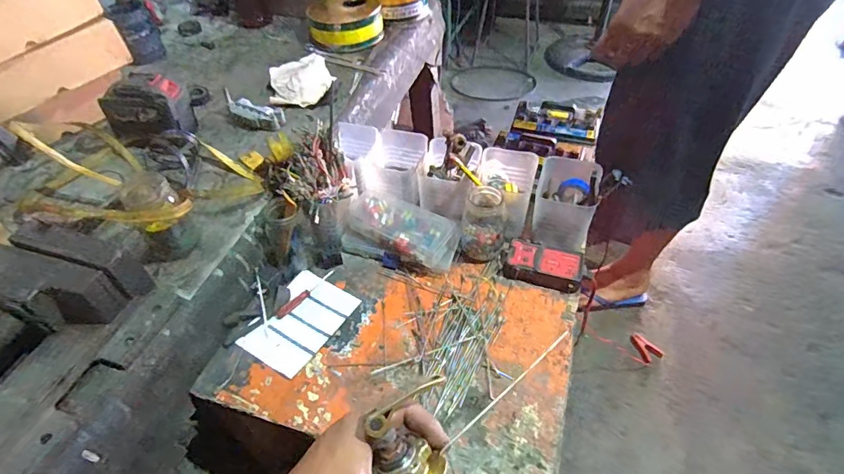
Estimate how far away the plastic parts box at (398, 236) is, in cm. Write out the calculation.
Endpoints: (349, 207), (455, 251)
True span ≈ 17.5 cm
Apparent span = √((455 − 349)² + (251 − 207)²) = 115 px
Focal length ≈ 460 px
Depth = focal length × true span / apparent span = 460 × 17.5 / 115 = 70.0 cm
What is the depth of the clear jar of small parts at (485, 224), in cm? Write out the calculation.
Endpoints: (486, 185), (480, 262)
True span ≈ 11.3 cm
Apparent span = √((486 − 480)² + (262 − 185)²) = 77 px
Depth = focal length × true span / apparent span = 460 × 11.3 / 77 = 67.5 cm
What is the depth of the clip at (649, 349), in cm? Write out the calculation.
Endpoints: (631, 334), (660, 358)
True span ≈ 9.0 cm
Apparent span = √((660 − 631)² + (358 − 334)²) = 38 px
Depth = focal length × true span / apparent span = 460 × 9.0 / 38 = 108.9 cm
